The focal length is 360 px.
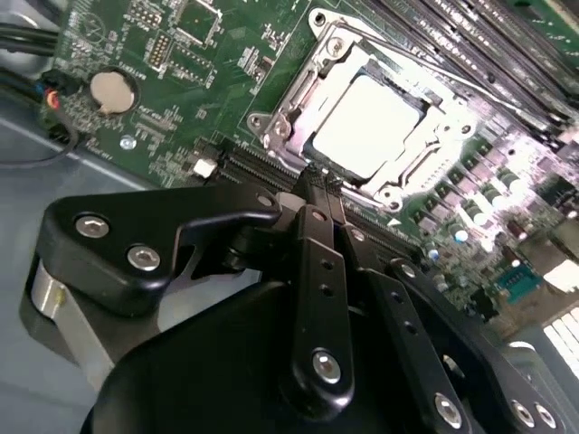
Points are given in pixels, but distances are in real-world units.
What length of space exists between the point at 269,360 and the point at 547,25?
0.568 feet

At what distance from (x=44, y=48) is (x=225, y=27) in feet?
0.299

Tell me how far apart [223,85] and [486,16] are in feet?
0.401

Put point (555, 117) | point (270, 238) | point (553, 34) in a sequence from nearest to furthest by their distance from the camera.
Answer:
point (270, 238) < point (553, 34) < point (555, 117)

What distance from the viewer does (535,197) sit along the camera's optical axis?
0.689 feet

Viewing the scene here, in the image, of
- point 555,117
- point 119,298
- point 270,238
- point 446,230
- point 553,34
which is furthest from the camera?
point 446,230

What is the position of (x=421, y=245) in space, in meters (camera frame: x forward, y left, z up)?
(0.229, -0.085, -0.019)

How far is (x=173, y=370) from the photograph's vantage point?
0.058 m

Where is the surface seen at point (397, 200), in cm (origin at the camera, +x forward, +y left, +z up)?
(20.9, -6.4, 0.9)

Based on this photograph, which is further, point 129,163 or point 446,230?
point 446,230

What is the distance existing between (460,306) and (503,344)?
3.6 cm

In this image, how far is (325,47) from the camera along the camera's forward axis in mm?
160

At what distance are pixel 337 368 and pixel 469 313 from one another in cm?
23.4

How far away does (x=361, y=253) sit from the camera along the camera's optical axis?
0.112 metres

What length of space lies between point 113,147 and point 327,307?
0.164 metres

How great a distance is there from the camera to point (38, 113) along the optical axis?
0.190 meters

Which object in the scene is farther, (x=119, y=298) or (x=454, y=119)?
(x=454, y=119)

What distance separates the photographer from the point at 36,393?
26.6cm

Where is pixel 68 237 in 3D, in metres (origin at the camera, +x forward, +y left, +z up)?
(0.067, 0.042, -0.004)

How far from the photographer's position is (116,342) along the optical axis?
0.214 ft

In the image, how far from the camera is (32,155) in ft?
0.563

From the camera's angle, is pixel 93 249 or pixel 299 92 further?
pixel 299 92

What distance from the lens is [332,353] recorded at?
2.59 inches
